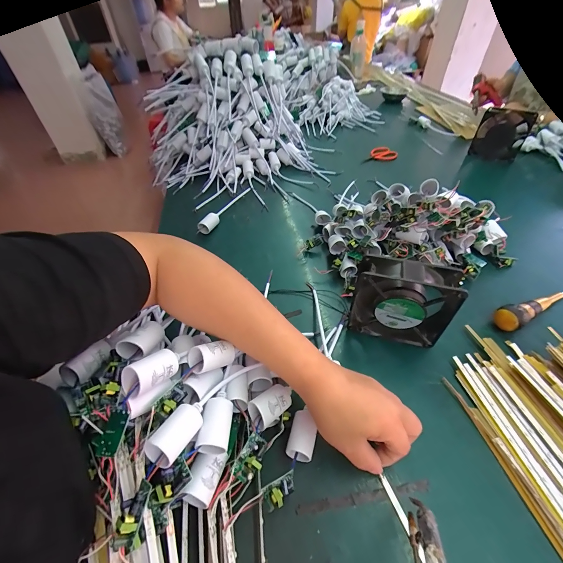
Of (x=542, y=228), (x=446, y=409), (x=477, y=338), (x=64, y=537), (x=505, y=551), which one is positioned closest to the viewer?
(x=64, y=537)

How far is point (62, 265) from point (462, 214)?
0.53 metres

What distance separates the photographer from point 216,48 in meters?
0.66

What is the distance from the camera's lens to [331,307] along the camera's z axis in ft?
1.49

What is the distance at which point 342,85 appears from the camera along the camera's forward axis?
107.3cm

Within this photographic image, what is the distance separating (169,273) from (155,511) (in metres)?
0.20

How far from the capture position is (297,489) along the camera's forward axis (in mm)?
279

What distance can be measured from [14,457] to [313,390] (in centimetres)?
21.9

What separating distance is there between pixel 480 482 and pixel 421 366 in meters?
0.13

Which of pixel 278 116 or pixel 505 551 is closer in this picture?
pixel 505 551

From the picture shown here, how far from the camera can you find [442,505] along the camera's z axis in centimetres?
27.2

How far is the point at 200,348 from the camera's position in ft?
0.92

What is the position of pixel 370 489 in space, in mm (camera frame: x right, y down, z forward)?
(90, 210, 281)

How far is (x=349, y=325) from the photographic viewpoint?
0.41 meters

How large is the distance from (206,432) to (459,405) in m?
0.30

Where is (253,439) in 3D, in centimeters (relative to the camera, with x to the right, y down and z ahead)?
(-2.7, 15.3, 26.9)

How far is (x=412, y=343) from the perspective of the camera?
1.301 feet

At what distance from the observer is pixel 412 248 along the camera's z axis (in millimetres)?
482

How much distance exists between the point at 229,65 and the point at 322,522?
2.893 feet

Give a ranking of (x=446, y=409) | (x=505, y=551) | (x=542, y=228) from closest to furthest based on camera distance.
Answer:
(x=505, y=551) < (x=446, y=409) < (x=542, y=228)

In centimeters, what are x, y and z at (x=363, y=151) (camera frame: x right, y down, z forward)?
(26.7, -42.6, 91.3)

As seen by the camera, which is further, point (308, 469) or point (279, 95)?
point (279, 95)

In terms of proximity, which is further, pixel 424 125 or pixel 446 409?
pixel 424 125
